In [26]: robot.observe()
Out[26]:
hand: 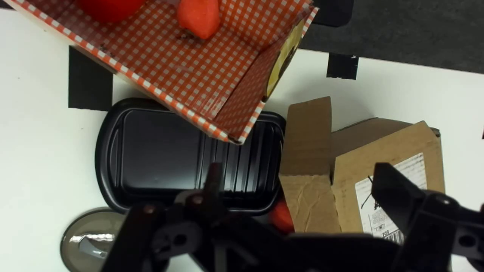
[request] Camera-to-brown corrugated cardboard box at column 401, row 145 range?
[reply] 31.5 cm
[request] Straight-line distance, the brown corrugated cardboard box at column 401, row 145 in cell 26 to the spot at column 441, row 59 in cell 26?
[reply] 129.8 cm
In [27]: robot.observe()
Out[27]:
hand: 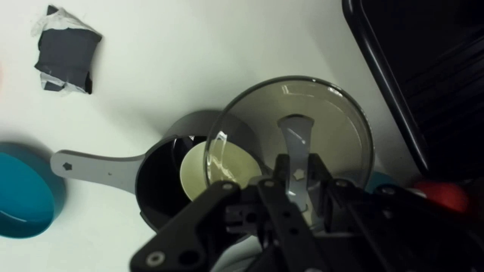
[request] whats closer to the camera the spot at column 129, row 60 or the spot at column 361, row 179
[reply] The spot at column 361, row 179
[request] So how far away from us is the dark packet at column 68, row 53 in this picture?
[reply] 26.1 cm
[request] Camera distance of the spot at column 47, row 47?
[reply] 25.9 cm
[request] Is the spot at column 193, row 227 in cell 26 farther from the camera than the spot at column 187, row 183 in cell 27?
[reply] No
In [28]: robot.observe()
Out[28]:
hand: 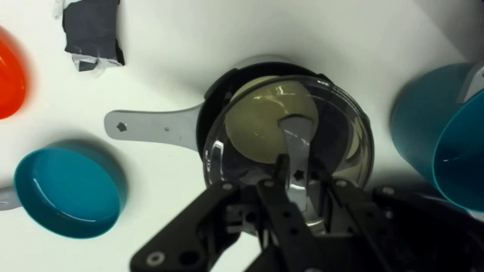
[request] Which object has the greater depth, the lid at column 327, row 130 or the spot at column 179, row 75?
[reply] The spot at column 179, row 75
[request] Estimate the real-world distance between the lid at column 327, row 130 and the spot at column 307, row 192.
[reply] 4.8 cm
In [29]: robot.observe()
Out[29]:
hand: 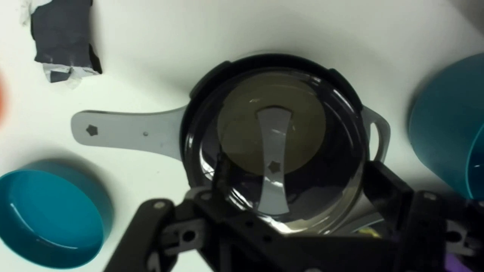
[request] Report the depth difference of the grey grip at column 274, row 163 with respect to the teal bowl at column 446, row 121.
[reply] -3.1 cm
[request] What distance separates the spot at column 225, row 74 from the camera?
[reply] 15.2 cm
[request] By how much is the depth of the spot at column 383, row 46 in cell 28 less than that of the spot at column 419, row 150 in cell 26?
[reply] 6.8 cm
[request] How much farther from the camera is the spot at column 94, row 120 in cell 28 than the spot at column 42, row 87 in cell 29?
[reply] 4.6 cm
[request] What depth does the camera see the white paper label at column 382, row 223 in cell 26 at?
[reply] 32.0 cm
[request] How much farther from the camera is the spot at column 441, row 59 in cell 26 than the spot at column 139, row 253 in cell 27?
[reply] 121.6 cm
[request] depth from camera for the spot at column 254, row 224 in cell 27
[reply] 12.2 cm
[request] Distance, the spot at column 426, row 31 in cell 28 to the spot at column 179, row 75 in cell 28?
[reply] 23.1 cm
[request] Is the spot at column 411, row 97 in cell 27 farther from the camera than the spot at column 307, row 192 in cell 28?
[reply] Yes
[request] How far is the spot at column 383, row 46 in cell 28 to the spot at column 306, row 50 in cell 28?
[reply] 7.0 cm
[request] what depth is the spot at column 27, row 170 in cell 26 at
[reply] 34.4 cm
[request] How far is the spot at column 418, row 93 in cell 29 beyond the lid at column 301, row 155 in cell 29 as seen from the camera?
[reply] 6.6 cm
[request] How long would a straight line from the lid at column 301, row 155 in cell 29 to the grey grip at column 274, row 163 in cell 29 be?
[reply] 1.8 cm
